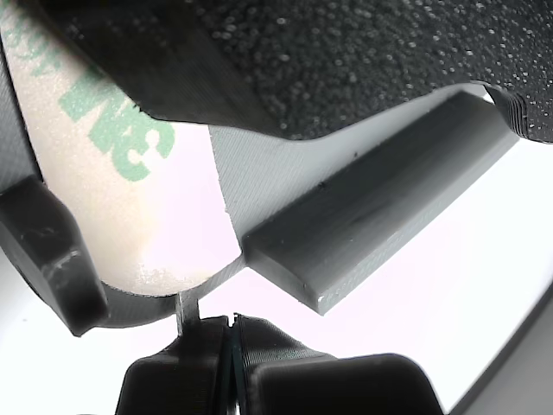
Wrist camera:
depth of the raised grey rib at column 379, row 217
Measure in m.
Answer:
About 0.127 m
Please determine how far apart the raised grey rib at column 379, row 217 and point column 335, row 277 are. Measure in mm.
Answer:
About 20 mm
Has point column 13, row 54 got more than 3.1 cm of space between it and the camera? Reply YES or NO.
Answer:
YES
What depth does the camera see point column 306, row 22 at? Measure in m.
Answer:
About 0.054 m
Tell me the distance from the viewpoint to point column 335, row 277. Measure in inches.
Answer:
About 4.5 in
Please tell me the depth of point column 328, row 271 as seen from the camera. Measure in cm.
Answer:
About 11.5 cm
